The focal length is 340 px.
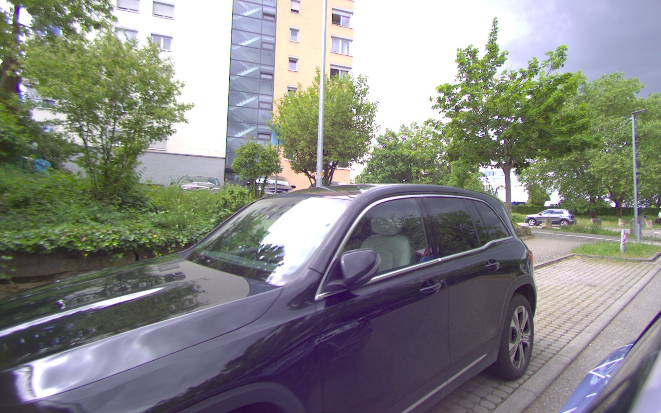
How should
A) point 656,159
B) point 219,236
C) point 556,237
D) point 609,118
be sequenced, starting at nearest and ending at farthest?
1. point 219,236
2. point 556,237
3. point 656,159
4. point 609,118

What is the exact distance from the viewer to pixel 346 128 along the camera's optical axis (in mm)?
9318

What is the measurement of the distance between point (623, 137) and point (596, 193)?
7.24m

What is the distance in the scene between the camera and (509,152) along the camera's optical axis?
16.8 meters

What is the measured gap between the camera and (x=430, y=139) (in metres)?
62.9

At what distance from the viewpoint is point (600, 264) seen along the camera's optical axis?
860cm

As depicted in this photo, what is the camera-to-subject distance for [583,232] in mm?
16813

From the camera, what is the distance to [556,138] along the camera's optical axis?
51.1 ft

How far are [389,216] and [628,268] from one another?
888cm

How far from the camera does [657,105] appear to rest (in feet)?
127

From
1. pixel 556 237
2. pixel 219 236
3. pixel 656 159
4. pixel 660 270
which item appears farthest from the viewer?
pixel 656 159

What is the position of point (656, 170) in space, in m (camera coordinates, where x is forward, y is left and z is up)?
(34.43, -33.24, 3.08)

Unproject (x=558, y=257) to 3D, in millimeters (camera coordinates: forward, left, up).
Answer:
(9477, -6433, -1455)

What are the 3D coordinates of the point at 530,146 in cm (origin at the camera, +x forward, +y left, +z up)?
(1798, -1076, 285)

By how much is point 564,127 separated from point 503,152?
283 centimetres

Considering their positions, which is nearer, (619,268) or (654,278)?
(654,278)

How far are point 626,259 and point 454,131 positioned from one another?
8389mm

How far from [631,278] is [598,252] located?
3.92m

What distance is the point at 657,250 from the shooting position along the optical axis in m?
10.7

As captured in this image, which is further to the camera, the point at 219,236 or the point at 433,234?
the point at 433,234

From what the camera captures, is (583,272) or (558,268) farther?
(558,268)

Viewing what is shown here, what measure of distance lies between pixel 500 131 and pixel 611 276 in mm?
12090

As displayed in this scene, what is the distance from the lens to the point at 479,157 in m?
18.2
